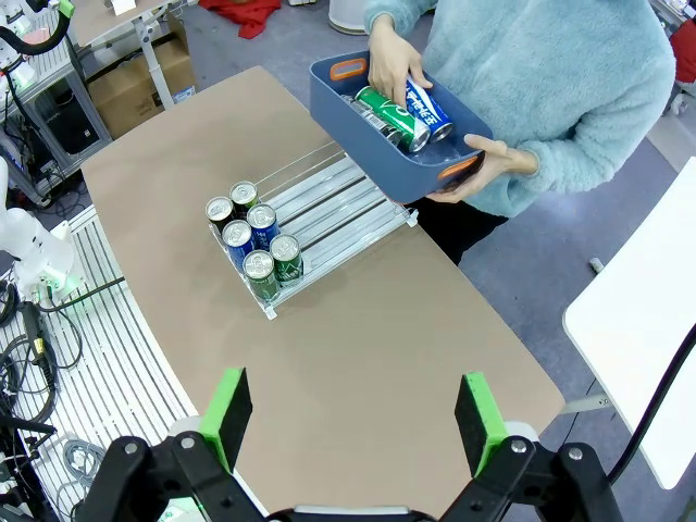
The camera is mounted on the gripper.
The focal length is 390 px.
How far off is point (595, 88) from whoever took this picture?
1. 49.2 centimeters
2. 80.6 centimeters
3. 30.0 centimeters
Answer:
1. 49.2 centimeters
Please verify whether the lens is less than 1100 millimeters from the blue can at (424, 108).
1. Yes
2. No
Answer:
1. Yes
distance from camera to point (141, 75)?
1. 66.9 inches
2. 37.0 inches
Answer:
1. 66.9 inches
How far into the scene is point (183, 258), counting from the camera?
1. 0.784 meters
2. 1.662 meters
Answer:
1. 0.784 meters
